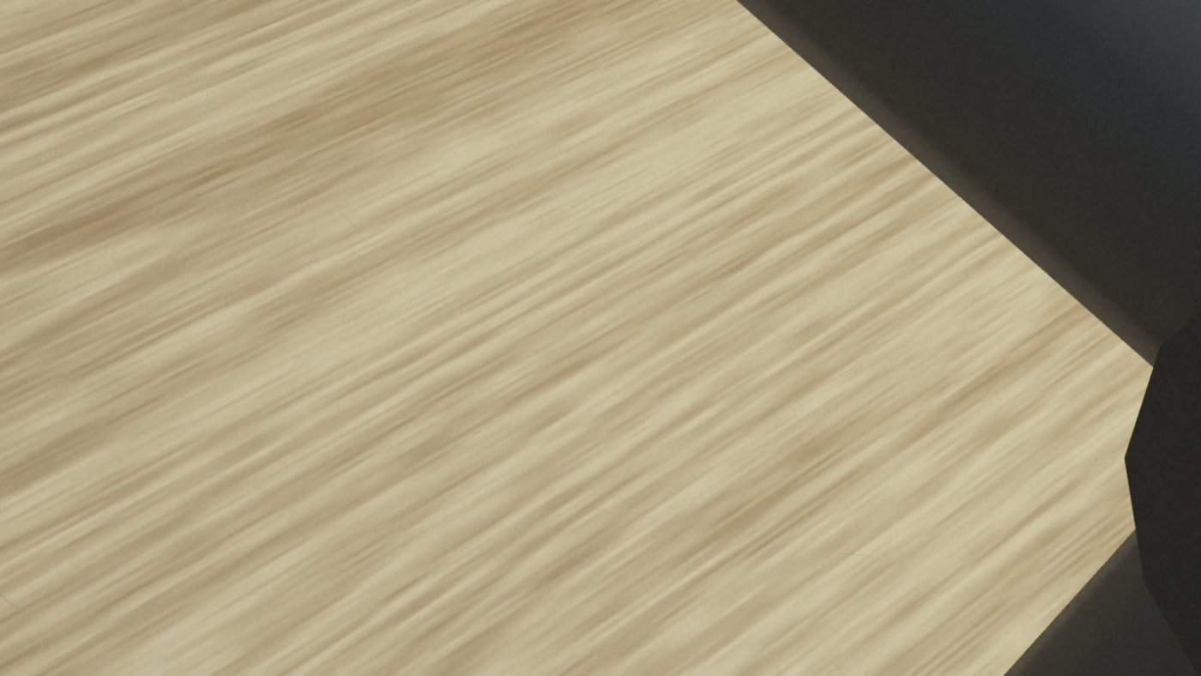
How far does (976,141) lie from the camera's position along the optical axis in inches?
14.97

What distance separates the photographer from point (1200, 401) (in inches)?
12.83

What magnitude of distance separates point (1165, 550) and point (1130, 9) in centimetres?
7.2

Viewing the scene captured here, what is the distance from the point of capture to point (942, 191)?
2.977 ft

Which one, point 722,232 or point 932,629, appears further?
point 722,232

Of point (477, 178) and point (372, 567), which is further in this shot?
point (477, 178)

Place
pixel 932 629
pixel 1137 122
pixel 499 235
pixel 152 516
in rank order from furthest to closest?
pixel 499 235 > pixel 932 629 > pixel 152 516 > pixel 1137 122

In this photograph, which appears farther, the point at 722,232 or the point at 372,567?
the point at 722,232

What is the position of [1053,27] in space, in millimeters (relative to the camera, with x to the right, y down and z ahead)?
(60, -41, 367)

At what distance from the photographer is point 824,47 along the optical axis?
0.406 metres

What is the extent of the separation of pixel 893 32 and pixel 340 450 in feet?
1.258

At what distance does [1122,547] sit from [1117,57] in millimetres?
74

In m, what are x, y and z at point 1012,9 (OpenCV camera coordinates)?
(0.055, -0.044, 0.371)

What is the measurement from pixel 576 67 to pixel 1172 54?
547 millimetres

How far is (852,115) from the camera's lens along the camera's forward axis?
92.2 cm

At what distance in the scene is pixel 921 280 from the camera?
87.3 cm

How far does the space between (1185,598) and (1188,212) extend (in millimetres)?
49

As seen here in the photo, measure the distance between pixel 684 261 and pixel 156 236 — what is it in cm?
16.2

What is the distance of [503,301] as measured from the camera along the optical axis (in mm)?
808

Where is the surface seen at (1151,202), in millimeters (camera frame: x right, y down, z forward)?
(70, -17, 354)

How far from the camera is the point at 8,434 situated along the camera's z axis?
28.22 inches

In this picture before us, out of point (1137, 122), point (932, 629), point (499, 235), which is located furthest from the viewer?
point (499, 235)

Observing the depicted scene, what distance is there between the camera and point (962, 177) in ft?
1.276
